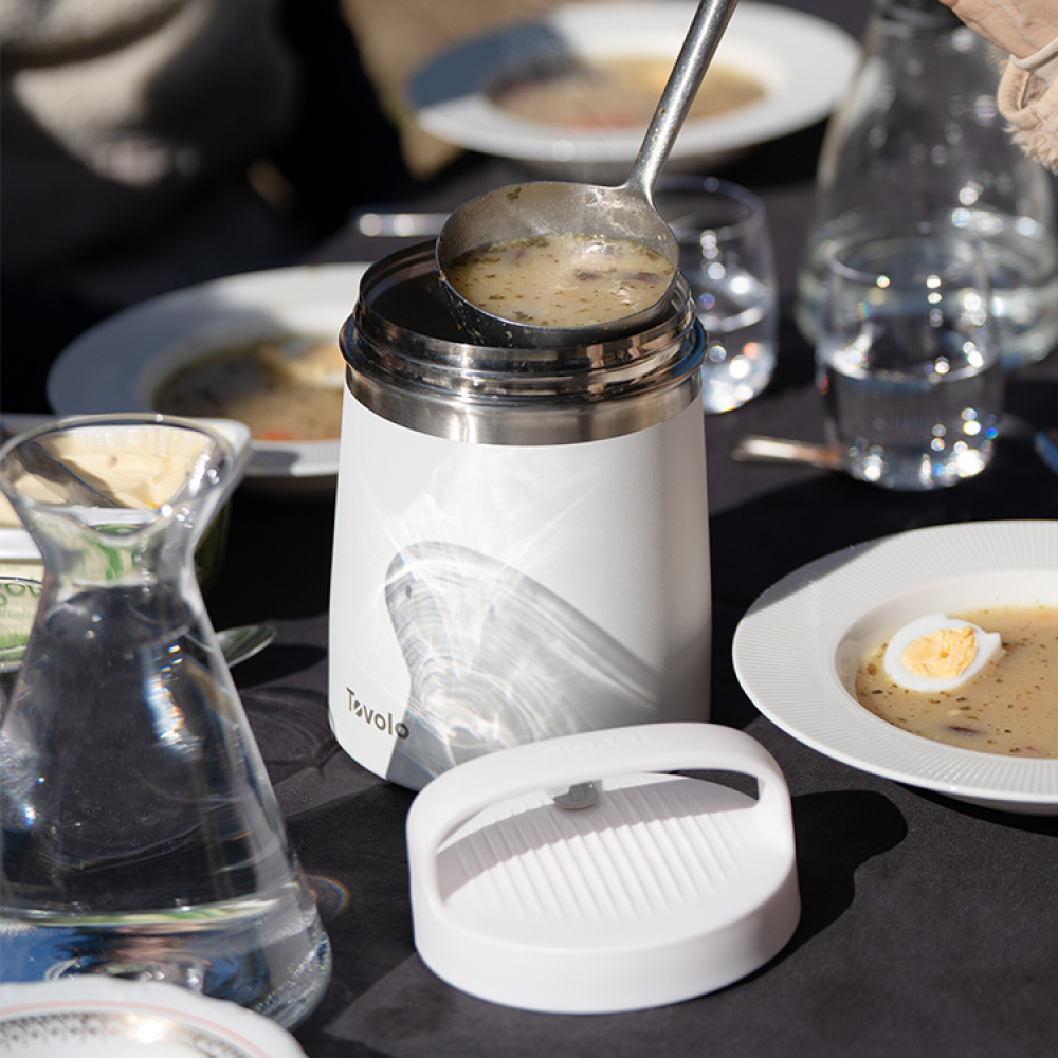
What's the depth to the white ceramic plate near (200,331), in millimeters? 1128
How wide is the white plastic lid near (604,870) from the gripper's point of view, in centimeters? 12.8
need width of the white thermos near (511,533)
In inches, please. 5.2
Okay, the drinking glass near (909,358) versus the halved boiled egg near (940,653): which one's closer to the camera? halved boiled egg
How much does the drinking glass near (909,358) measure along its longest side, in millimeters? 125
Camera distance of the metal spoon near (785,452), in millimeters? 1007
